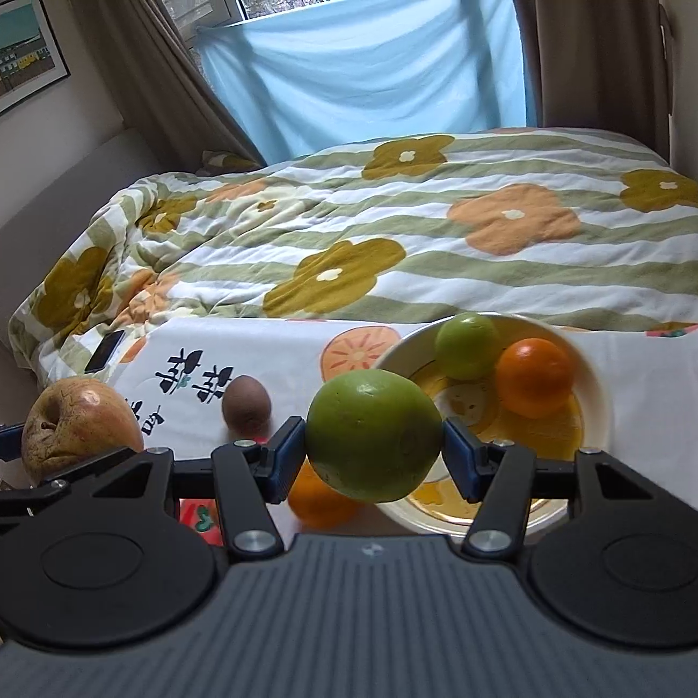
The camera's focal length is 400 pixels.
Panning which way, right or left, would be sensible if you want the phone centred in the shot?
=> left
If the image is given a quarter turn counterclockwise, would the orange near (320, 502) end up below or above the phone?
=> above
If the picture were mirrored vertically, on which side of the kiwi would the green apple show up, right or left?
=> right
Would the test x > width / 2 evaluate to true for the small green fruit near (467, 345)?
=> yes
